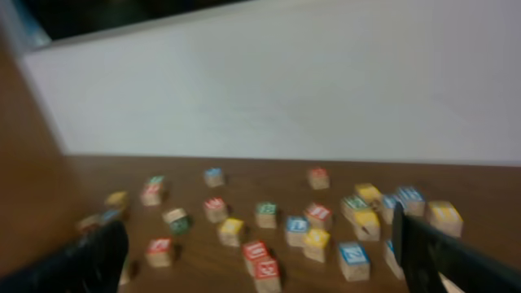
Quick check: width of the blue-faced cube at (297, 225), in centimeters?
3.2 centimeters

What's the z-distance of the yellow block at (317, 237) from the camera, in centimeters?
37.0 centimeters

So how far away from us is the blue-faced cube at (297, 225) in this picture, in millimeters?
401 millimeters

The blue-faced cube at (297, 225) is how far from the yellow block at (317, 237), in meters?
0.040 meters

